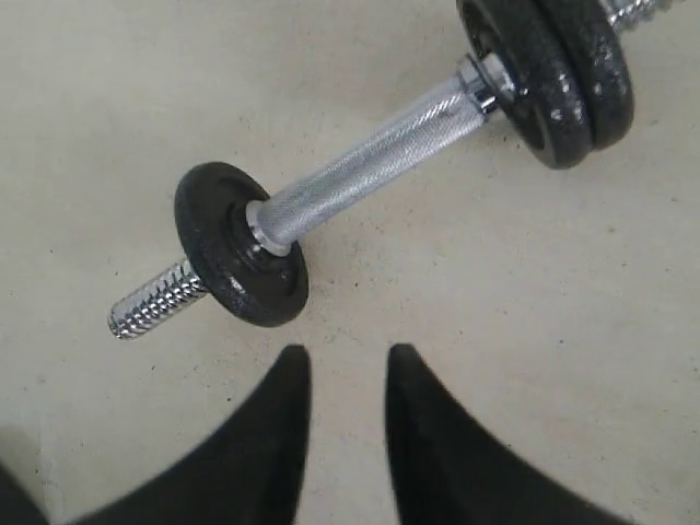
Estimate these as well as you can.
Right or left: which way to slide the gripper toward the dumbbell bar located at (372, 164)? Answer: Right.
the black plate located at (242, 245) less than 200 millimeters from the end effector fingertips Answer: Yes.
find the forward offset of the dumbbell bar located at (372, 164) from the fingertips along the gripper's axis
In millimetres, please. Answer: 118 millimeters.
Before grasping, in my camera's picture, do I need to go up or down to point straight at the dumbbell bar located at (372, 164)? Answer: Up.
